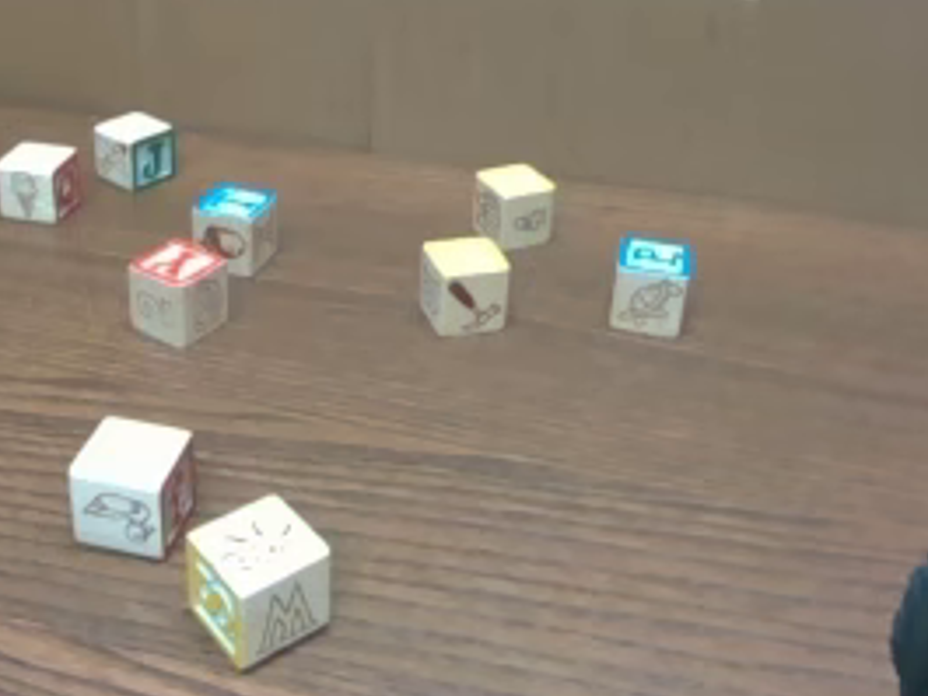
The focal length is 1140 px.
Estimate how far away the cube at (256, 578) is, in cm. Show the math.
Actual size ≈ 4.2 cm
Edges: (194, 613), (323, 543)
Size in pixels = √((323 - 194)² + (613 - 543)²) = 147 px
Distance = focal length × actual size / size in pixels = 1140 × 4.2 / 147 = 32.6 cm
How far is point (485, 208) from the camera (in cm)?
54.7
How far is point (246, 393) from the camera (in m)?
0.439
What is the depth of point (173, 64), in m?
0.677
